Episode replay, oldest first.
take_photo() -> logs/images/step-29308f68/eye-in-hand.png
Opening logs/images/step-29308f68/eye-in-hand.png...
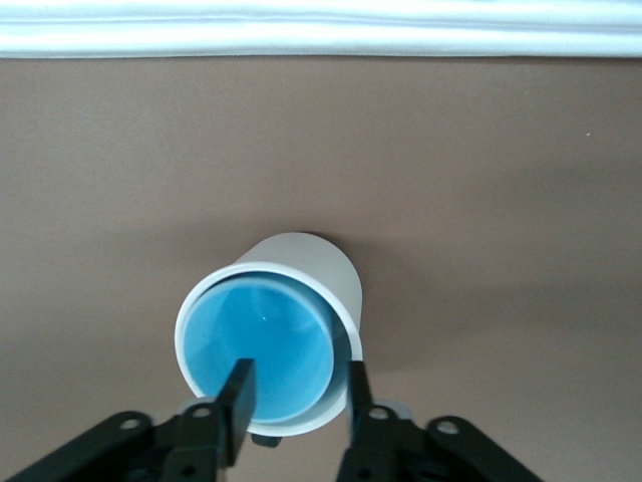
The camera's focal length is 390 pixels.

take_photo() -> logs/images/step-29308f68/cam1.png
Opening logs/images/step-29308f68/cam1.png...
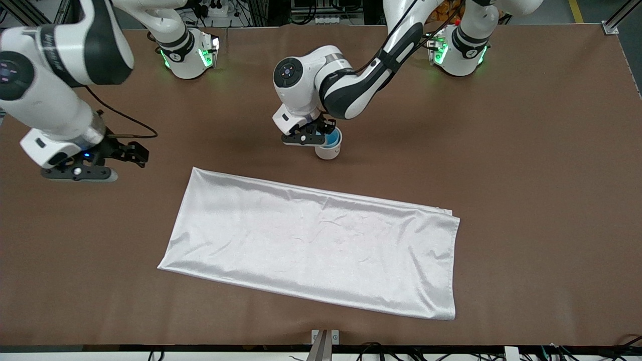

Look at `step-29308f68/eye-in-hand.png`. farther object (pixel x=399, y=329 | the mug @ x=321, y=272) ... Pixel x=399, y=329
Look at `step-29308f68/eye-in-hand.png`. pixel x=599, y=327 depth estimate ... 10 in
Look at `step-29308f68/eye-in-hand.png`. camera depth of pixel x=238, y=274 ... 7 in
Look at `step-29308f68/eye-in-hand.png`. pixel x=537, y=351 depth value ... 10 in
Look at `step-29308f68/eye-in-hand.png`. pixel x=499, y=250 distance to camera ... 9 in
